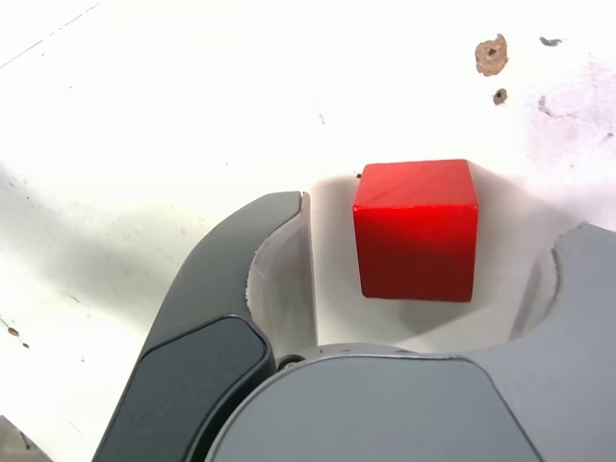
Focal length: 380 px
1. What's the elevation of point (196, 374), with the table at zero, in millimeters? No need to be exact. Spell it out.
One hundred fifteen millimetres
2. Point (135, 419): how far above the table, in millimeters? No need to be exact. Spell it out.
One hundred twenty-four millimetres
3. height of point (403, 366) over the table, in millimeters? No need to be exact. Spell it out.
One hundred nine millimetres
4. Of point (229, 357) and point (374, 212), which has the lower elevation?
Point (374, 212)
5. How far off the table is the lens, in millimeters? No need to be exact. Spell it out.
One hundred fifty millimetres
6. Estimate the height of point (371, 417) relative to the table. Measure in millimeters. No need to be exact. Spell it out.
One hundred eighteen millimetres
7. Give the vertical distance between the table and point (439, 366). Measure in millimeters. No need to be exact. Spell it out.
One hundred eight millimetres
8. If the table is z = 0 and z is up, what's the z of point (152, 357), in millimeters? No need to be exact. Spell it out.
One hundred fourteen millimetres
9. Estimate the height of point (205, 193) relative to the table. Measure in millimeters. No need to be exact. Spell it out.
Zero millimetres
